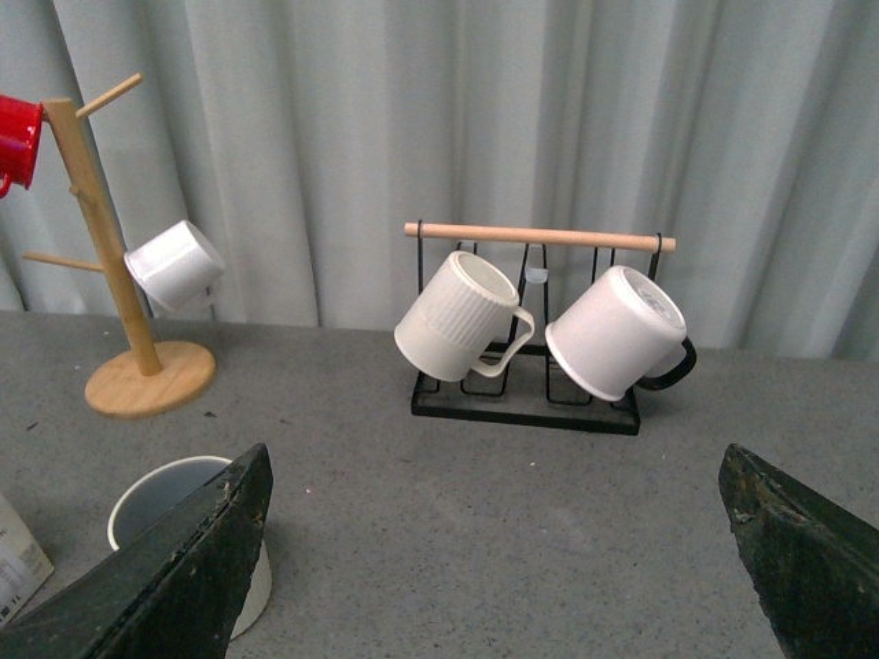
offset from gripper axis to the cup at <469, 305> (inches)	right 0.6, down 5.5
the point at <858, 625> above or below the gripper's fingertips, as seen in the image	below
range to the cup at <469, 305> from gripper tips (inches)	14.4
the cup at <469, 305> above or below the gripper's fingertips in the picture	above
